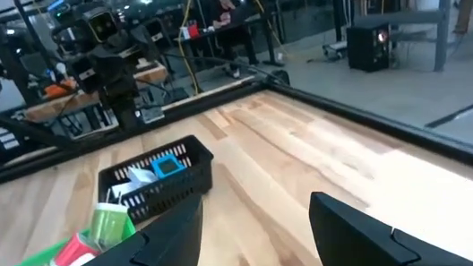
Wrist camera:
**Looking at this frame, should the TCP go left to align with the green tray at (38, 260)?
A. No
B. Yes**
B. Yes

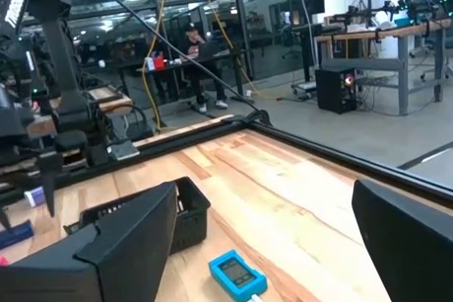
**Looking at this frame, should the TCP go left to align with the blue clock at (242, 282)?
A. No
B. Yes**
B. Yes

